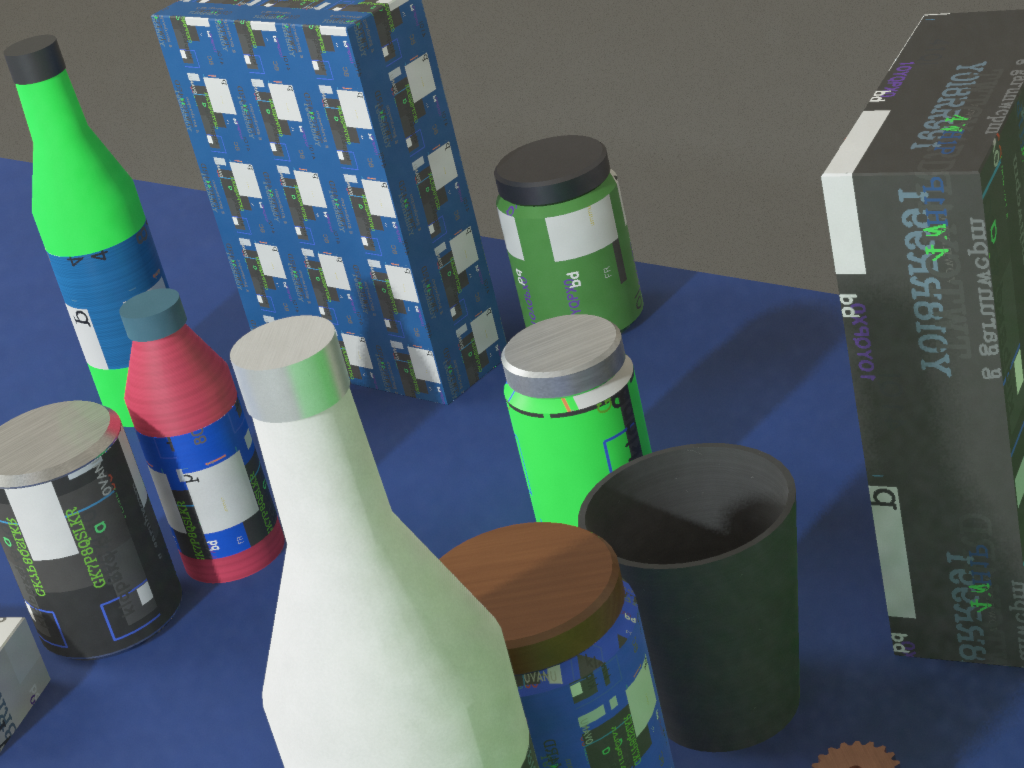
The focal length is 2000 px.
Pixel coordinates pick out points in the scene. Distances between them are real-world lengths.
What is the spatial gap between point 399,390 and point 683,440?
0.621 feet

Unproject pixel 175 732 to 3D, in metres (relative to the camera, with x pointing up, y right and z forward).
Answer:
(-0.160, -0.155, 0.917)

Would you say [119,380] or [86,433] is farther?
[119,380]

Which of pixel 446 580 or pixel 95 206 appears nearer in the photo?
pixel 446 580

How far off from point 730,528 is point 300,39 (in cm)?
37.3

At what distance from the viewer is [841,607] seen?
89.1 centimetres

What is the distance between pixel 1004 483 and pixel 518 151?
44.3 cm

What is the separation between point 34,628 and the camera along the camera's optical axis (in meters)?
1.019

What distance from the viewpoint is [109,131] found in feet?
13.308

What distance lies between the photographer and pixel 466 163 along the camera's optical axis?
3.506 meters

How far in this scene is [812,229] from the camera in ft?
9.825

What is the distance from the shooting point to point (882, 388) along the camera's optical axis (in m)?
0.784

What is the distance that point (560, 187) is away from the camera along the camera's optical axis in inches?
43.33

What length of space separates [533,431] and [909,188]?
0.270 m

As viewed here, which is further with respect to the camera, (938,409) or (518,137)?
(518,137)

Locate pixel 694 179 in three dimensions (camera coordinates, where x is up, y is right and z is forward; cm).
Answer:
(33.2, 29.6, 324.1)

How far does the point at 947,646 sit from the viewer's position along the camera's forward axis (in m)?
0.839
